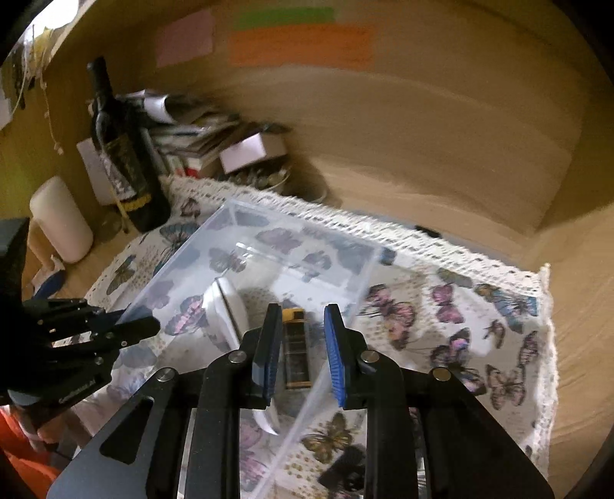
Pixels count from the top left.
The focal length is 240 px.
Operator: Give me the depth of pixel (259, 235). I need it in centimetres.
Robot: 27.7 centimetres
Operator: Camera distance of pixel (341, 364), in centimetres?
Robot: 7.5 centimetres
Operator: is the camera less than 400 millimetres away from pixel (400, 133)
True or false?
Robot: True
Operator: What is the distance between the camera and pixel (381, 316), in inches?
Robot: 9.0 inches
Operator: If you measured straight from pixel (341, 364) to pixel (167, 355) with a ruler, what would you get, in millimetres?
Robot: 202 millimetres
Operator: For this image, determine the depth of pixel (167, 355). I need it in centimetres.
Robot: 19.6 centimetres
